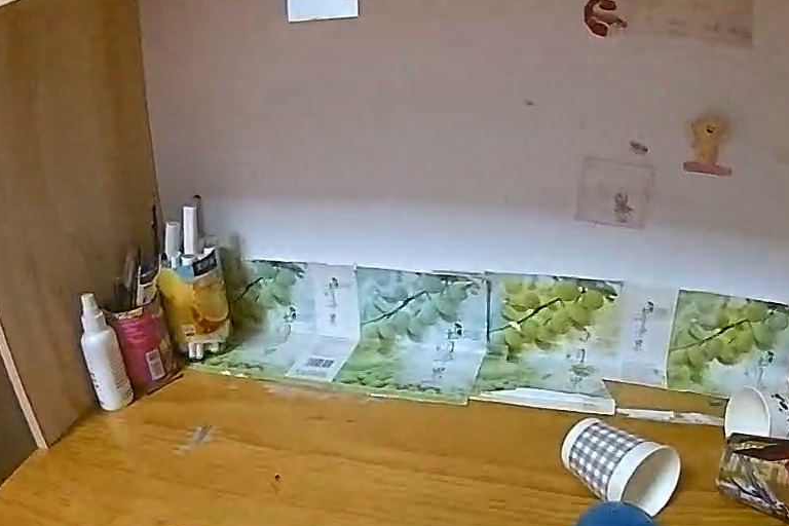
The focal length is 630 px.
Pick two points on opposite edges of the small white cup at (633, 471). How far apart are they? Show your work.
Actual span: about 10.3 cm
Edges: (562, 445), (675, 487)
Span in pixels = sqrt((675 - 562)^2 + (487 - 445)^2) = 121 px
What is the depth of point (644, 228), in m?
0.625
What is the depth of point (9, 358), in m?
0.501
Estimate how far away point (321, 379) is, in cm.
68.3
